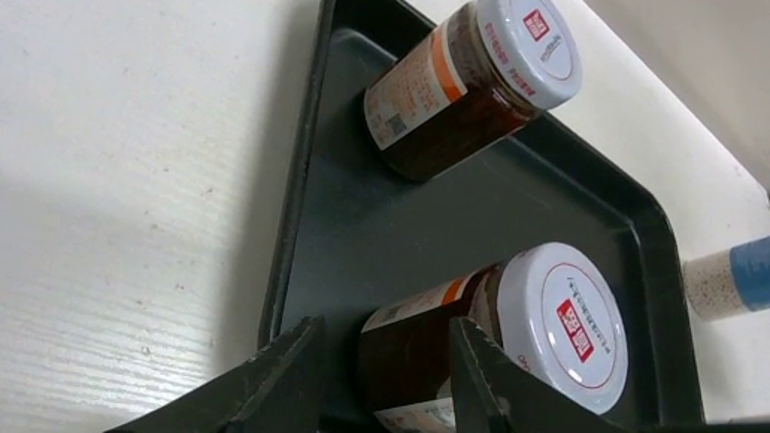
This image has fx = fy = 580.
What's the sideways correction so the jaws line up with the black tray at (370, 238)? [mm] left 11
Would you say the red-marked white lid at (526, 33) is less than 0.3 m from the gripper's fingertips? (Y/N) Y
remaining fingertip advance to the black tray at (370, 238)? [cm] 10.6
